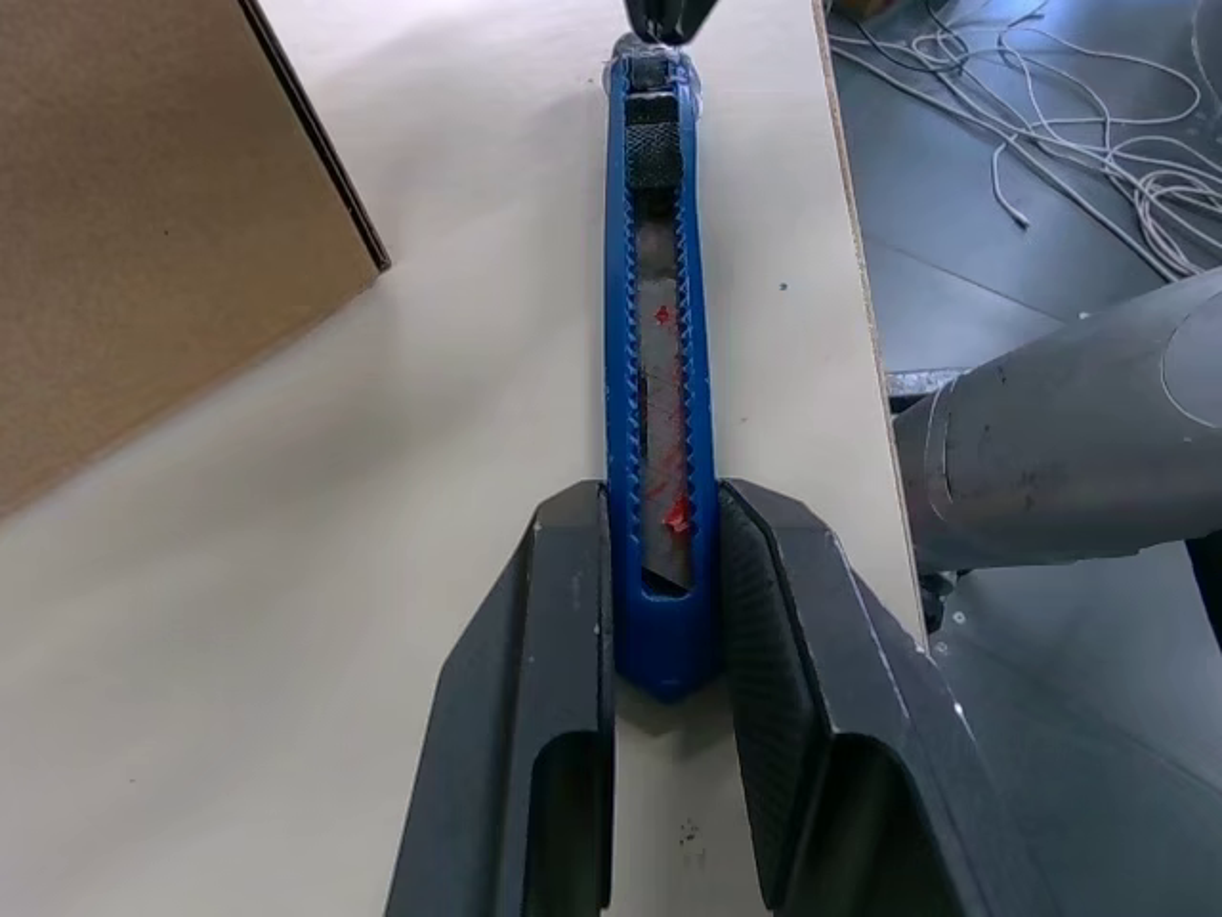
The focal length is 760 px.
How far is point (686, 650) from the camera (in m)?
0.087
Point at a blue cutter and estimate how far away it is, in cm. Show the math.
Location: (655, 365)
Edges: (606, 352), (707, 348)
Size in pixels = √((707 - 606)² + (352 - 348)²) = 101 px
Physical size ≈ 1.4 cm
Distance from the camera = focal length · physical size / size in pixels = 760 · 1.4 / 101 = 10.5 cm
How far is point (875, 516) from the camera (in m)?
0.102
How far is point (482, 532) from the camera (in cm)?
10.4
